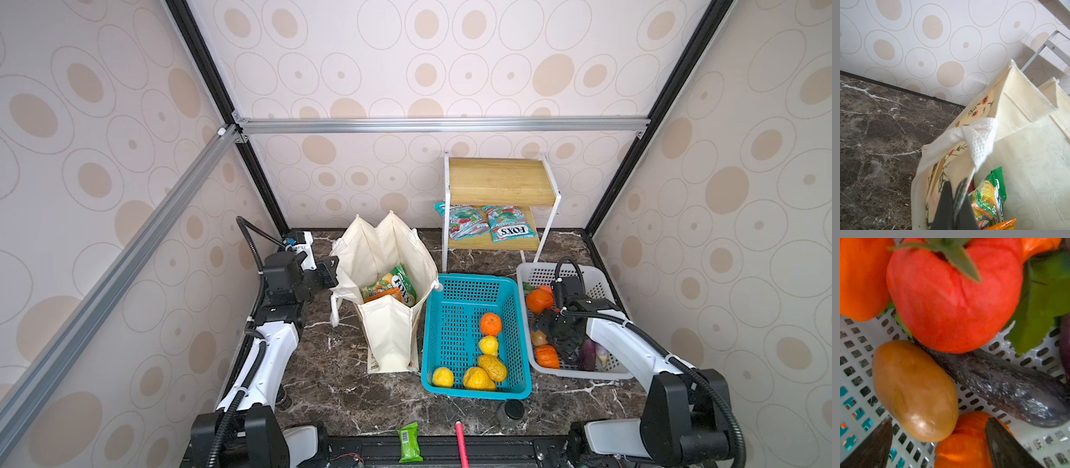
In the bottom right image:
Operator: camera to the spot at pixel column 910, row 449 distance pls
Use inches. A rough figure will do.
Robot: about 5 in
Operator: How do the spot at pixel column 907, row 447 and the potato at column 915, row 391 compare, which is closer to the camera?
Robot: the potato at column 915, row 391
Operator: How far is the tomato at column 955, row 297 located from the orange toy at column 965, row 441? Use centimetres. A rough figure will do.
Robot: about 10 cm
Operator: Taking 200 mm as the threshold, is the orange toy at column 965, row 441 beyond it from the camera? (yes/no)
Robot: no
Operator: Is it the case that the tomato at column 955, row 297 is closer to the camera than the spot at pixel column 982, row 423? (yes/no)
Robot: yes
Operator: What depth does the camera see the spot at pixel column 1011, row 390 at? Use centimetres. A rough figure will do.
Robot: about 10 cm
